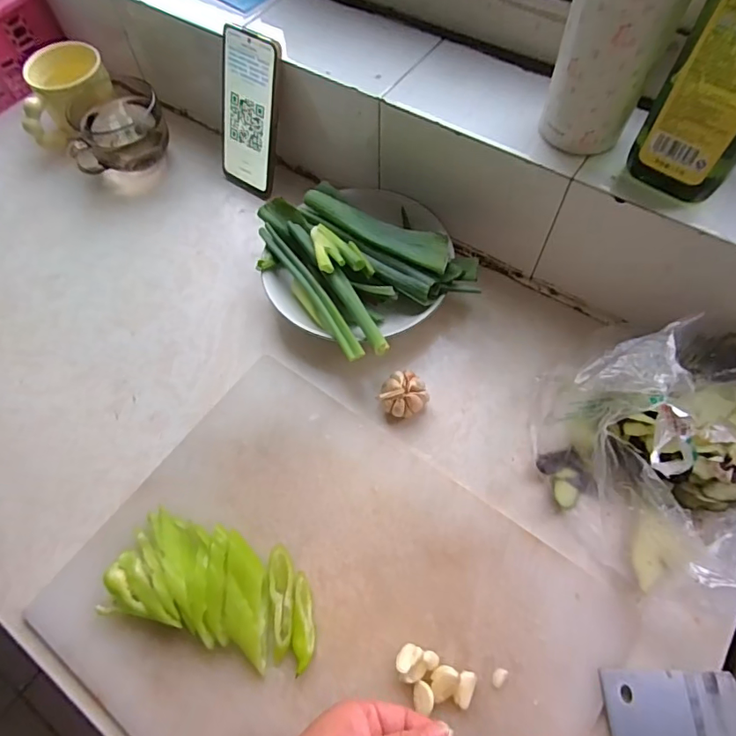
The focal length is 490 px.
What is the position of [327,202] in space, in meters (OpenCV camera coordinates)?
(-0.043, -0.180, 0.535)

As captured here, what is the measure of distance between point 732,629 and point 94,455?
1.852 ft

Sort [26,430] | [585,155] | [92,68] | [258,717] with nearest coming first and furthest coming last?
[258,717], [585,155], [26,430], [92,68]

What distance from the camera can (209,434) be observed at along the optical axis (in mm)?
469

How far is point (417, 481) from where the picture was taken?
0.440 m

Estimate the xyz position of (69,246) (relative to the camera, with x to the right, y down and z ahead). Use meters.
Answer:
(-0.361, -0.147, 0.596)

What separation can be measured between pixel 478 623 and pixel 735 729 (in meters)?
0.186

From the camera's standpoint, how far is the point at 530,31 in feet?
1.570

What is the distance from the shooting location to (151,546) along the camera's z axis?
40.4cm

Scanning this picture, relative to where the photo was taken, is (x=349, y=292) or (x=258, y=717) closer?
(x=258, y=717)

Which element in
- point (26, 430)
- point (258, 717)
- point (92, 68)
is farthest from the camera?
point (92, 68)

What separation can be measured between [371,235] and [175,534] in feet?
1.096

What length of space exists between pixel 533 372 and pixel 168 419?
36.4 cm

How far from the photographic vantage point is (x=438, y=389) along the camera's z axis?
0.489 m

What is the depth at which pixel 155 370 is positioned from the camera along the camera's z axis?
51.0cm

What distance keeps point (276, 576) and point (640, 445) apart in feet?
1.052

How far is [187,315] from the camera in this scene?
539mm

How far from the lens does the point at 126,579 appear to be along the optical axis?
0.390 meters

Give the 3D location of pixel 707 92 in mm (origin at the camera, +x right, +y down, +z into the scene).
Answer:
(232, -189, 337)

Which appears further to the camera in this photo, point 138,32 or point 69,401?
point 138,32

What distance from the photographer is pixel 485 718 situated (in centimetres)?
35.6

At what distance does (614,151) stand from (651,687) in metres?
0.429
